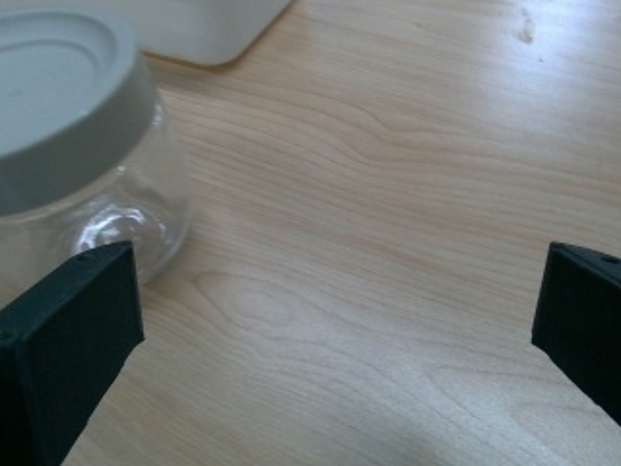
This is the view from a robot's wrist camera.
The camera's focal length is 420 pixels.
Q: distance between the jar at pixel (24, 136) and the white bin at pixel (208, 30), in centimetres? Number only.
16
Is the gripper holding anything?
No, it's empty.
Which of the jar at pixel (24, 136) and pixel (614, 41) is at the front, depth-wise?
jar at pixel (24, 136)
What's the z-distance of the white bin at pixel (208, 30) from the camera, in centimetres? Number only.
23
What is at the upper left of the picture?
A clear jar with a grey lid
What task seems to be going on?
An open gripper seems to be moving over a tabletop, perhaps to pick something up.
